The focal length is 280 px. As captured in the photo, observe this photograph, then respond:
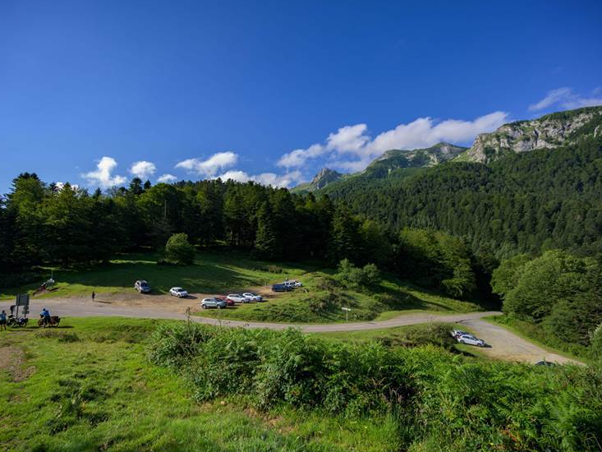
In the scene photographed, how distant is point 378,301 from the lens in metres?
46.3

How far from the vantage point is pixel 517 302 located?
1885 inches

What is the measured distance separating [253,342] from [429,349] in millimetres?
5431

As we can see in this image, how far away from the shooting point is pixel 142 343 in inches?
598

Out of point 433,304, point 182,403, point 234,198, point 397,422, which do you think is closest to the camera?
point 397,422

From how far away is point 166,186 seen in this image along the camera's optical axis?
69903mm

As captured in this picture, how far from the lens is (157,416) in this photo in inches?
245

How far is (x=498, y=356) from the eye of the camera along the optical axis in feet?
96.7

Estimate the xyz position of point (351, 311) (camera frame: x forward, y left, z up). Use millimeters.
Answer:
(38342, -7044, -11947)

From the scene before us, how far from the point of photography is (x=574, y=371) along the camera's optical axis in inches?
225

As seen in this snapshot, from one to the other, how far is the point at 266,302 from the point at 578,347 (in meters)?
38.1

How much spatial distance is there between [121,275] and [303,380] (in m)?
44.6

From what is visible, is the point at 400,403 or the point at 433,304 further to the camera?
the point at 433,304

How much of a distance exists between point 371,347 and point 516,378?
2.87 metres

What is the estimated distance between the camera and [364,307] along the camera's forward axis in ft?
137

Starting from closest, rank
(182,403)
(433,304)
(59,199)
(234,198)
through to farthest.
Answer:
1. (182,403)
2. (59,199)
3. (433,304)
4. (234,198)

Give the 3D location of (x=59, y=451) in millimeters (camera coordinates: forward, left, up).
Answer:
(4854, 4238, -3964)

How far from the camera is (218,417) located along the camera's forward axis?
5.93 meters

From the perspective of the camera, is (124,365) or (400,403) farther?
(124,365)

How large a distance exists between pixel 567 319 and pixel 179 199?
77268 millimetres

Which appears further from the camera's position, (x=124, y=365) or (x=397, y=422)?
(x=124, y=365)

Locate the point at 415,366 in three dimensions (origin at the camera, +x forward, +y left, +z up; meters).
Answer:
(6.24, -2.57, -3.17)

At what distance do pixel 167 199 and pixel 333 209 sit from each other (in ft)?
140
